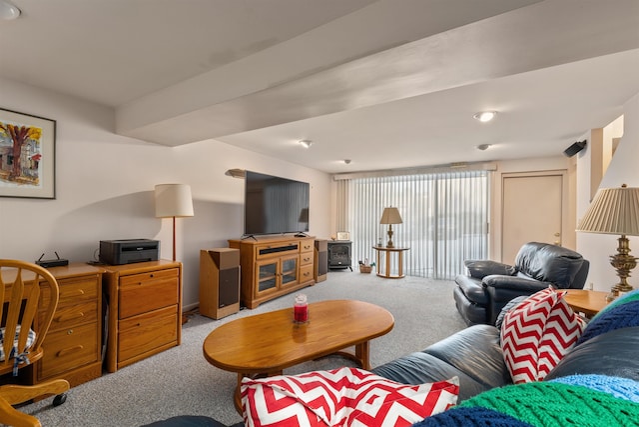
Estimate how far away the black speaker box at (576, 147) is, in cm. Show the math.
Opposite edges: (565, 155), (586, 140)
Real size: about 33.3 cm
Apparent size = sqrt((586 - 565)^2 + (155 - 140)^2) = 26 px
Focal length: about 280 px
Depth = focal length * real size / apparent size = 280 * 33.3 / 26 = 358.6 cm
